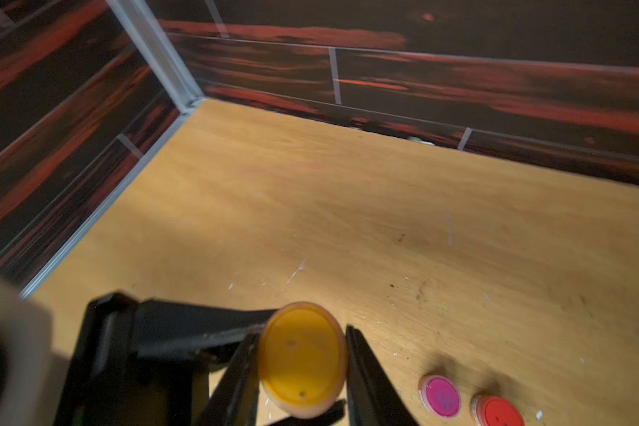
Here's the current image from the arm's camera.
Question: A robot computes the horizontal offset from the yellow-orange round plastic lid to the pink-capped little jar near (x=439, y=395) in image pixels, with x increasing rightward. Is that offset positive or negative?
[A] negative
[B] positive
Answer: B

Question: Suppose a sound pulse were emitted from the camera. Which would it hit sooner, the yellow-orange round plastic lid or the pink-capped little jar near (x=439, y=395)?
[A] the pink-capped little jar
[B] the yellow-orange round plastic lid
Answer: B

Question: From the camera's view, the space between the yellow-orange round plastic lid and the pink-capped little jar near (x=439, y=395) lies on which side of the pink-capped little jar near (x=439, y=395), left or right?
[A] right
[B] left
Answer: B

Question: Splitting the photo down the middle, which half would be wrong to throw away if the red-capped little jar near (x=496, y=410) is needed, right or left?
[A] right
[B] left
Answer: A

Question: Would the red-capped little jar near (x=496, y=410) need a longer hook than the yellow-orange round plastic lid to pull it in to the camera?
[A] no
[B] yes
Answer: B

